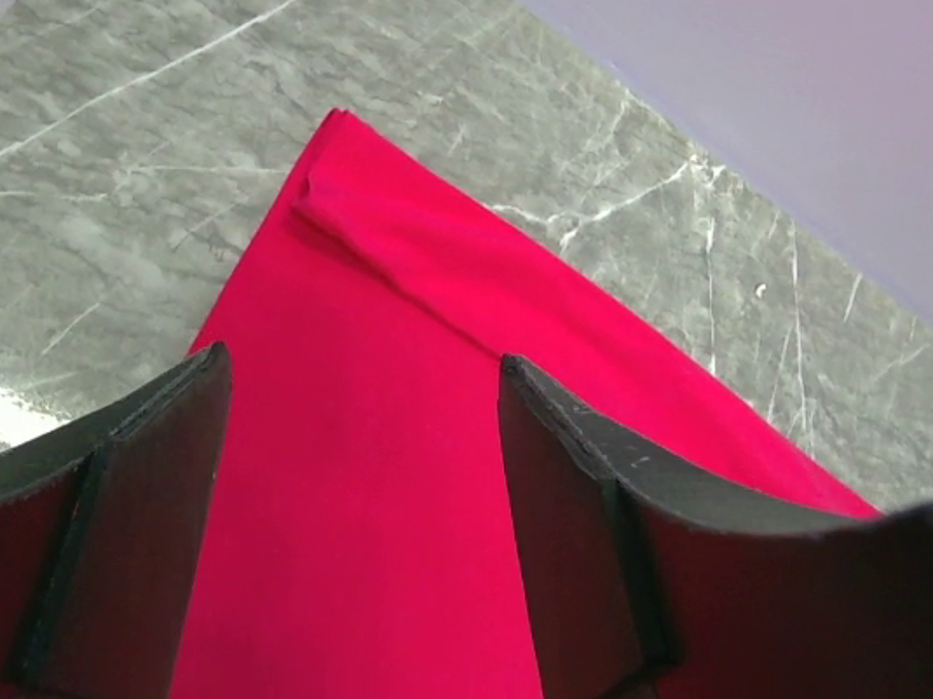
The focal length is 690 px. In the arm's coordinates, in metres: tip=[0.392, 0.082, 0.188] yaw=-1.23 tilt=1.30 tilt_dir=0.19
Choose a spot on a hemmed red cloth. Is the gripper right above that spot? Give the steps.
Hemmed red cloth: pixel (360, 572)
Where the gripper would land: (187, 457)
Offset right in the image ≈ 0.083 m
Offset up in the image ≈ -0.045 m
Image right, in the arm's axes = (cos(yaw), sin(yaw)) = (cos(-1.23), sin(-1.23)) = (0.334, -0.942)
Image up, in the arm's axes = (-sin(yaw), cos(yaw)) = (0.942, 0.334)
Move = offset right × image right + offset up × image up = 0.083 × (0.334, -0.942) + (-0.045) × (0.942, 0.334) = (-0.015, -0.093) m
Goal = tip + move = (0.392, 0.082) + (-0.015, -0.093) = (0.377, -0.011) m
Length of the move = √((-0.015)² + (-0.093)²) = 0.094 m
Lined up (within 0.02 m)? 0.094 ≥ 0.02, so no
